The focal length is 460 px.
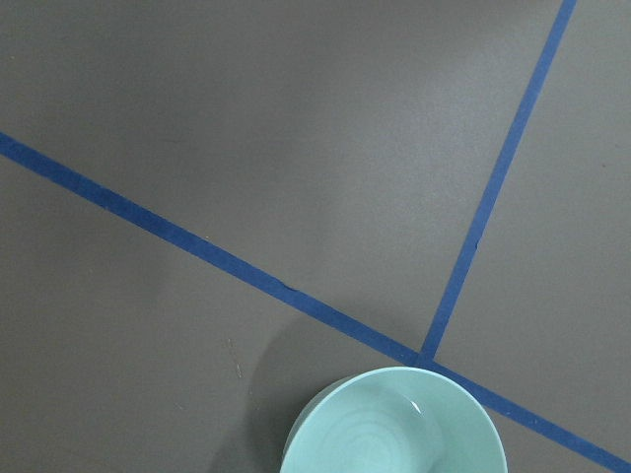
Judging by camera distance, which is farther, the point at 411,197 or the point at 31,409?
the point at 411,197

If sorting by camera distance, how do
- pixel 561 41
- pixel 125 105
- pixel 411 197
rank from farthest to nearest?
pixel 561 41 → pixel 411 197 → pixel 125 105

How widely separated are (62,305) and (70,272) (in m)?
0.017

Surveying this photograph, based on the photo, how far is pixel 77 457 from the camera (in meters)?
0.228

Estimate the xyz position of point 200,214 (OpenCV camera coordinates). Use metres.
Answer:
(-0.064, -0.013, 0.254)

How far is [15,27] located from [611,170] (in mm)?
386

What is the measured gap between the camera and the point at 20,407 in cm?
22.4

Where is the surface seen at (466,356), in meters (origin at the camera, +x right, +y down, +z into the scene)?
(0.094, 0.073, 0.283)

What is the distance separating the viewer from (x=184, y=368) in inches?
9.61

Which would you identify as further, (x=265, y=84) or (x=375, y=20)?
(x=375, y=20)

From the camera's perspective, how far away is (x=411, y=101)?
29.2 cm

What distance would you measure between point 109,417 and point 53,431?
2.7cm

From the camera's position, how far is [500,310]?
292 mm

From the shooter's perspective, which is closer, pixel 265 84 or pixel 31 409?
pixel 31 409

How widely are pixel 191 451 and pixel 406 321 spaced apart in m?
0.140

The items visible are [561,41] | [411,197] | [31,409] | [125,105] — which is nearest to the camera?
[31,409]

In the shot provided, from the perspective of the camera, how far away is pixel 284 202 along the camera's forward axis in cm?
26.6

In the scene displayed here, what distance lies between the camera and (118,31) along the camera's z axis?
10.02 inches

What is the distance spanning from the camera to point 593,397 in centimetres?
30.2

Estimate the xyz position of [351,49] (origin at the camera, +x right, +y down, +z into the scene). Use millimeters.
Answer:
(22, -118, 286)

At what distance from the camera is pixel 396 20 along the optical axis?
0.295 m

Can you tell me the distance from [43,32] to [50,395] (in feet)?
0.629

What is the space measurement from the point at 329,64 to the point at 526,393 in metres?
0.241
